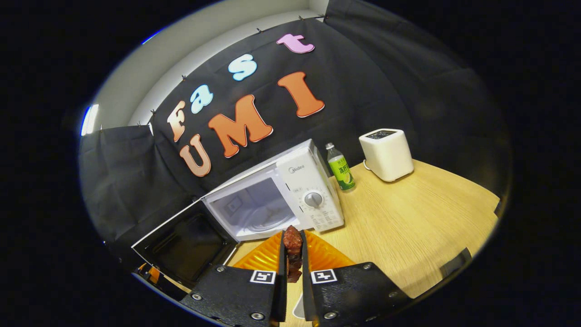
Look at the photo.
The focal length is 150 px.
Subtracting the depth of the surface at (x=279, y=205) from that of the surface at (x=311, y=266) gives -491 mm.
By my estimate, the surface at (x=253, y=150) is 754 mm from the camera.
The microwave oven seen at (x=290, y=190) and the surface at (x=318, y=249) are 229 mm apart.
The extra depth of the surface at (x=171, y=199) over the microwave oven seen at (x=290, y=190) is 420 mm.
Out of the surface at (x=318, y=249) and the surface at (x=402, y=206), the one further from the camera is the surface at (x=402, y=206).
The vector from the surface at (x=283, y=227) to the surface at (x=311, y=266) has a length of 365 mm.
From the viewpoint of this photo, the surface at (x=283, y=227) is 404 mm away.
